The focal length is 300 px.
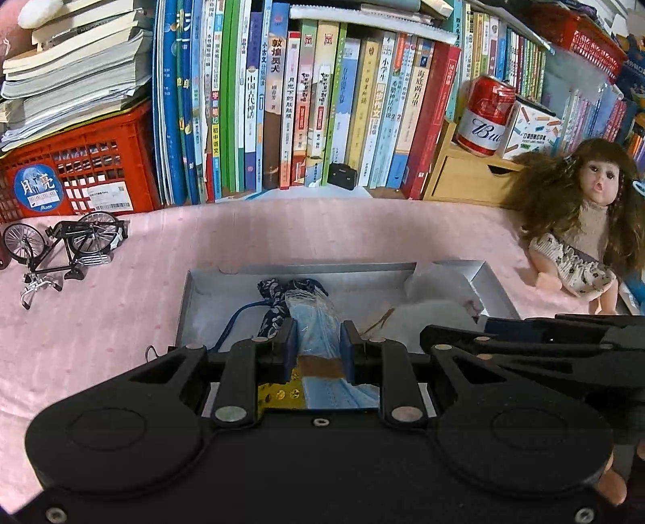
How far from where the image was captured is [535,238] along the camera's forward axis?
35.5 cm

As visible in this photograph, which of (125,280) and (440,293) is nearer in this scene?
(440,293)

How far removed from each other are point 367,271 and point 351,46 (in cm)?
26.7

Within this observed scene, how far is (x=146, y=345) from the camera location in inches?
8.53

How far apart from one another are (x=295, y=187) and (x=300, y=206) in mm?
50

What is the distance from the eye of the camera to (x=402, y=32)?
0.897 feet

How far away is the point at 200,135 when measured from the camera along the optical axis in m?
0.31

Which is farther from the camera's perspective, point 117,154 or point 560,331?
point 117,154

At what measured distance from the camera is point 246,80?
292 millimetres

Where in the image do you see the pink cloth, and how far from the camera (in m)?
[120, 322], 0.226 m

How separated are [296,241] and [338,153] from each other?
155mm

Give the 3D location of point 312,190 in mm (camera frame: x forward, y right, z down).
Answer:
(418, -12, -90)

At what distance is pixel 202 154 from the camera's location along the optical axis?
0.33m

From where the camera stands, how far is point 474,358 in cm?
8.4

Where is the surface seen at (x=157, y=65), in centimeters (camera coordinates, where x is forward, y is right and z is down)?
(23.5, -17.1, -19.7)

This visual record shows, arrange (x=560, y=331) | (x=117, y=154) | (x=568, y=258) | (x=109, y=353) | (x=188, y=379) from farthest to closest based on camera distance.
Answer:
(x=568, y=258)
(x=117, y=154)
(x=109, y=353)
(x=560, y=331)
(x=188, y=379)

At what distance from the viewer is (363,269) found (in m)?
0.27

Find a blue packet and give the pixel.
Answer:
[317,322]

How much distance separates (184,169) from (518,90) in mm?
528

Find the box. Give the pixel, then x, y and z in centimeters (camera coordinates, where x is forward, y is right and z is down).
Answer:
[489,288], at (28.4, 17.9, 3.7)
